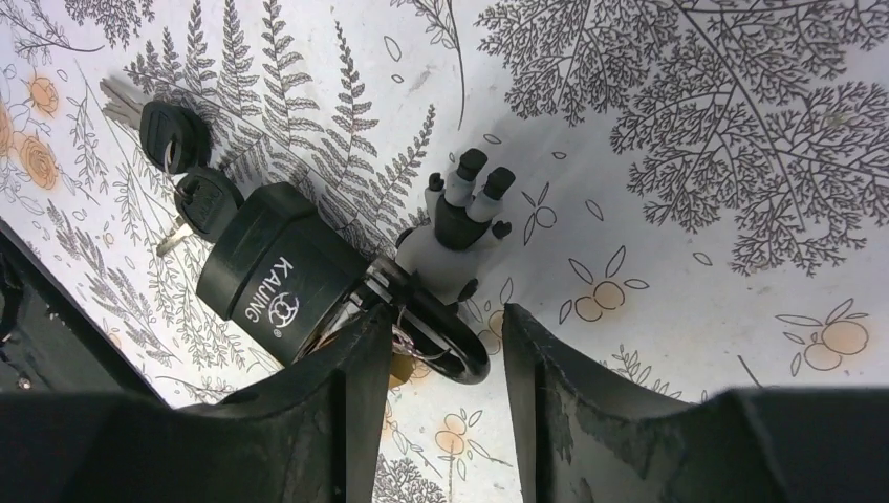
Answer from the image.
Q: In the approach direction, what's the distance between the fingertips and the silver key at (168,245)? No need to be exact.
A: about 6 cm
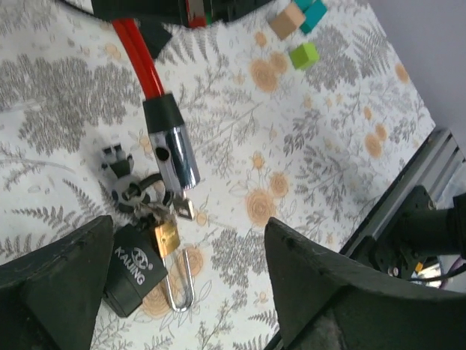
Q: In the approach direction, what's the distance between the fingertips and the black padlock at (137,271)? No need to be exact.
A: about 2 cm
